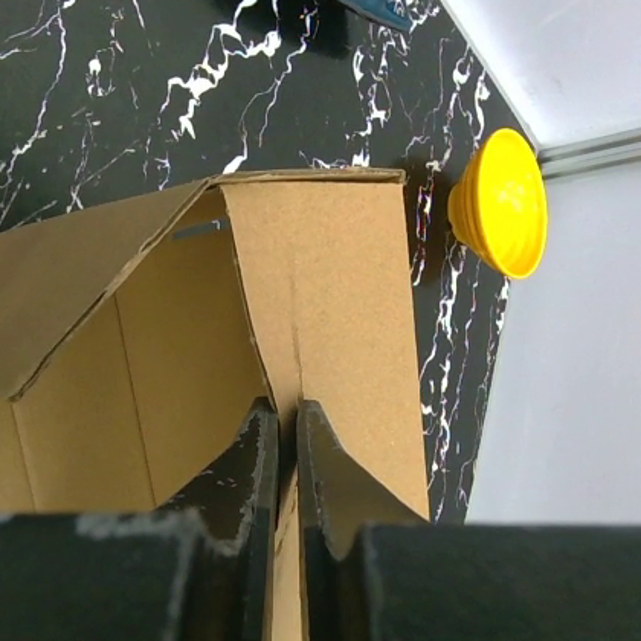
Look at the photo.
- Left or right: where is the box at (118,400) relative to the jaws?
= left
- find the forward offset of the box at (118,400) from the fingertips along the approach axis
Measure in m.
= 0.087
